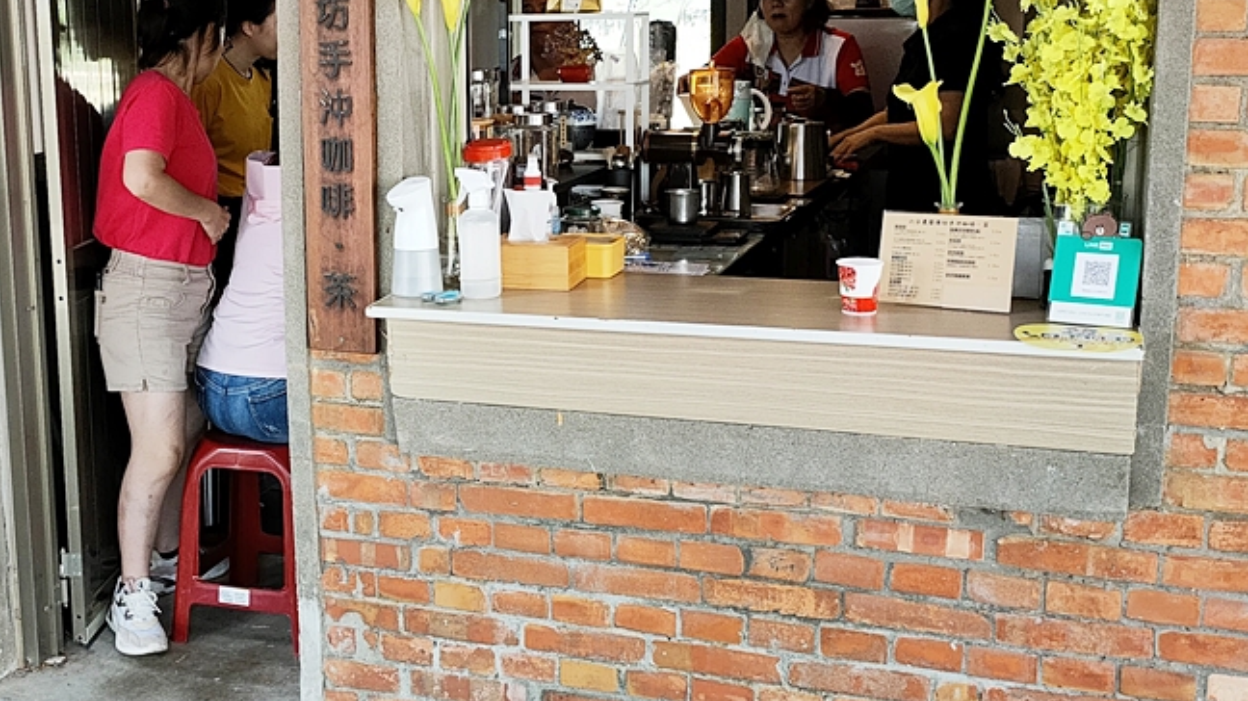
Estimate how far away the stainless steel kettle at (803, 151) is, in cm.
524.6
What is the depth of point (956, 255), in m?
3.074
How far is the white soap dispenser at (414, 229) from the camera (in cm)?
336.5
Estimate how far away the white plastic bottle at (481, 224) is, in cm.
334.6
